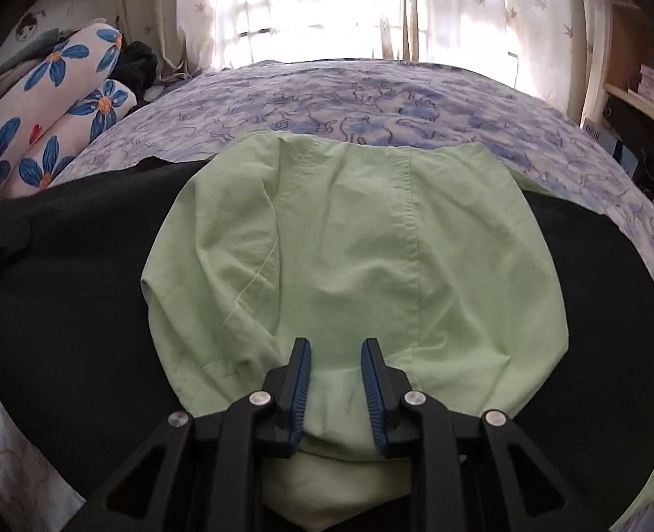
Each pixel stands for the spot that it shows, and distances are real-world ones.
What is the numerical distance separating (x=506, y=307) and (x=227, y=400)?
13.6 cm

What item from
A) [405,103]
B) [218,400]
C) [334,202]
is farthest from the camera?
[405,103]

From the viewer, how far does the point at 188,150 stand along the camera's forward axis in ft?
1.089

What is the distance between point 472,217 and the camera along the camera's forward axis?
15.1 centimetres

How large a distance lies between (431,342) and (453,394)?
0.027 metres

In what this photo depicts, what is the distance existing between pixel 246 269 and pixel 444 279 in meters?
0.100

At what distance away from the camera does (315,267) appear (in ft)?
0.464

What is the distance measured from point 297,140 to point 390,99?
31.7 cm

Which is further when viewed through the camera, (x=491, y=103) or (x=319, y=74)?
(x=319, y=74)

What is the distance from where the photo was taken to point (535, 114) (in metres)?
0.424

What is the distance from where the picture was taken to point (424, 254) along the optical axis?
0.138 m

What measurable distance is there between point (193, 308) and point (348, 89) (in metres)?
0.501

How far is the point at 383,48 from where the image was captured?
0.874 metres

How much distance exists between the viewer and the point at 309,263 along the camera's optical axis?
0.144 m

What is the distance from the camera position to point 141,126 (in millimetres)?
475

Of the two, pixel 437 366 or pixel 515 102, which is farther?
pixel 515 102

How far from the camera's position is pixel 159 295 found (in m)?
0.117

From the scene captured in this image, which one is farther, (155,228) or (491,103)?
(491,103)

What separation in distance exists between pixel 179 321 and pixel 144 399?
4.4 centimetres

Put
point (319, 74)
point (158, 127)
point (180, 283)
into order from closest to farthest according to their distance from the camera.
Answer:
1. point (180, 283)
2. point (158, 127)
3. point (319, 74)

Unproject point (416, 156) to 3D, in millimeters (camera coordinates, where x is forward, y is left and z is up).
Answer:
(207, -75, 93)

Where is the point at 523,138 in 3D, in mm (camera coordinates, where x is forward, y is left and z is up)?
(329, -325, 219)

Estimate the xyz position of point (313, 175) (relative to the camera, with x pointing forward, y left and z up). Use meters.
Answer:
(0.190, 0.010, 0.066)
